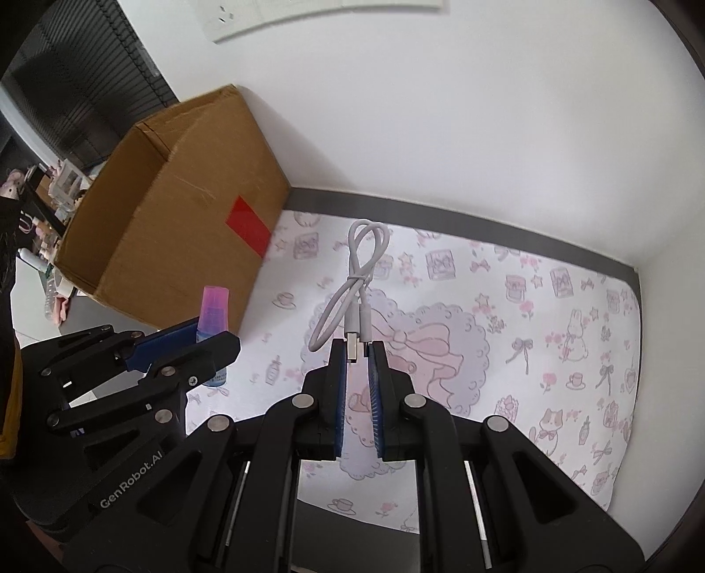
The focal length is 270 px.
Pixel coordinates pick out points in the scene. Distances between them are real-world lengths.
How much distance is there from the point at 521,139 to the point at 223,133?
313 millimetres

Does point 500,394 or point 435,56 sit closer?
point 435,56

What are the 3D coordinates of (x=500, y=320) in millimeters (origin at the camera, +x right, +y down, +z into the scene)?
(173, 50, 286)

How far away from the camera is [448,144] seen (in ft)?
0.842

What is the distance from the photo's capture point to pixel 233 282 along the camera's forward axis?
31.3 cm

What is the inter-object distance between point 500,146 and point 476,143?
2.6cm

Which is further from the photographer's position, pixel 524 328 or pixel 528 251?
pixel 528 251

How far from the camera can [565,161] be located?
0.202 m

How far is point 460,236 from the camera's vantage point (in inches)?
13.30

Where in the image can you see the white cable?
(359, 282)

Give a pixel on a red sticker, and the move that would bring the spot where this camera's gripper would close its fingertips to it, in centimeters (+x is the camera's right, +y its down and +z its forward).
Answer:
(247, 226), offset (-13.7, -10.2, 19.2)

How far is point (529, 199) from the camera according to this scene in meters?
0.277

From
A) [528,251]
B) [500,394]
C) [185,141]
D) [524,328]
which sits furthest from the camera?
[528,251]

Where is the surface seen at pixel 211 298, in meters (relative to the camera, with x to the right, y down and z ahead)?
(-0.079, 0.011, 0.135)

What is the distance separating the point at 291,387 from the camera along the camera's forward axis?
0.978ft

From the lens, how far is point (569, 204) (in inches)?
9.86

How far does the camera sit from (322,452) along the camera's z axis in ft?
0.208

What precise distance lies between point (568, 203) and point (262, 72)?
38.9 centimetres

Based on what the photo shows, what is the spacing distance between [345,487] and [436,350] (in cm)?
19.3
